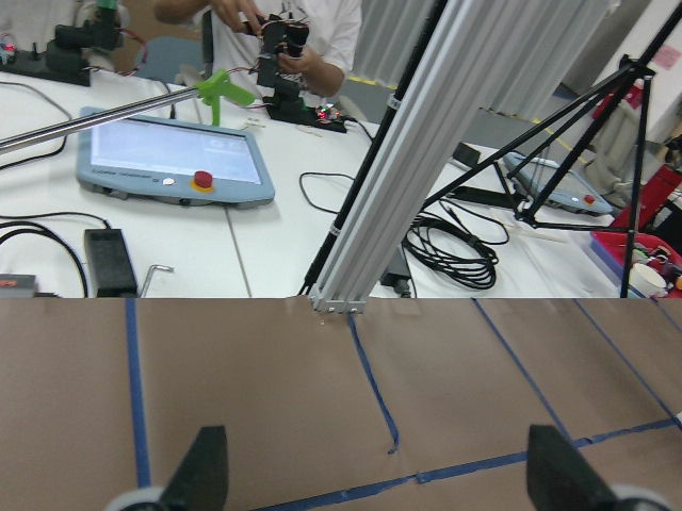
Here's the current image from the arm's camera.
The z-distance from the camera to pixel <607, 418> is 26.4 inches.
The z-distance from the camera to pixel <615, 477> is 23.5 inches.
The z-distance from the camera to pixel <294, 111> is 44.8 inches.
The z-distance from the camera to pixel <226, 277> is 27.4 inches.
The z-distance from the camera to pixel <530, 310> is 31.2 inches.
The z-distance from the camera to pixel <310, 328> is 22.8 inches.
